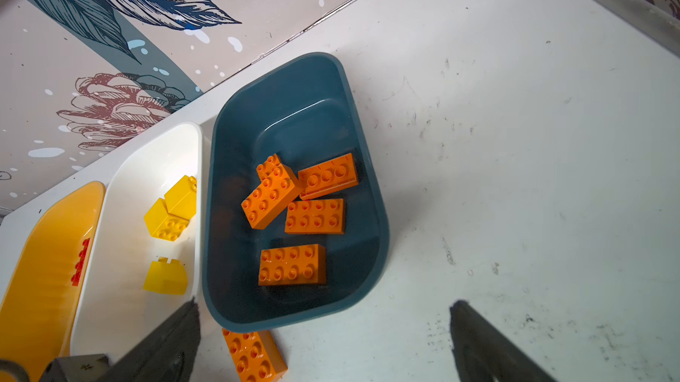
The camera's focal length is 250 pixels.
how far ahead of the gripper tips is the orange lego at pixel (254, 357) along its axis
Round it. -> 6 cm more.
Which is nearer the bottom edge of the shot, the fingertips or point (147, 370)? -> Point (147, 370) is closer to the bottom edge than the fingertips.
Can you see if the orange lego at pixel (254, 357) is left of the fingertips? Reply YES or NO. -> YES
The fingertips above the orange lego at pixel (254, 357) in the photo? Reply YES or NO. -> YES.
